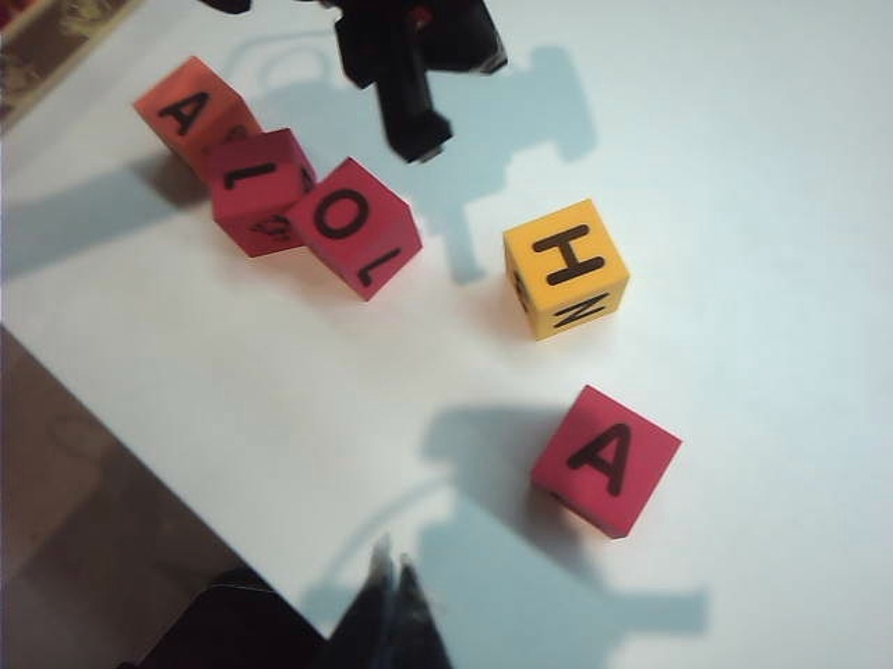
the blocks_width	65 mm
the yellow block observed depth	325 mm
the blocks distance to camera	350 mm
